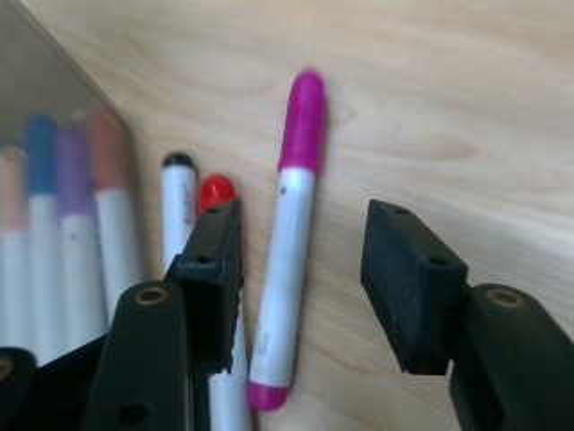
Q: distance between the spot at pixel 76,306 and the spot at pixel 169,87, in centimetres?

11.5 cm

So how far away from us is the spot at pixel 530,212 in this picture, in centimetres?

14.8 cm

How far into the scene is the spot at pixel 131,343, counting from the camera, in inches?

2.3 in

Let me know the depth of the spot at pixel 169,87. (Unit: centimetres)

19.8 cm

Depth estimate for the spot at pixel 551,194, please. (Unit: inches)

5.8 in

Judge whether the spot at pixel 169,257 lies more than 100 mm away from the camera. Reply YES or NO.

YES

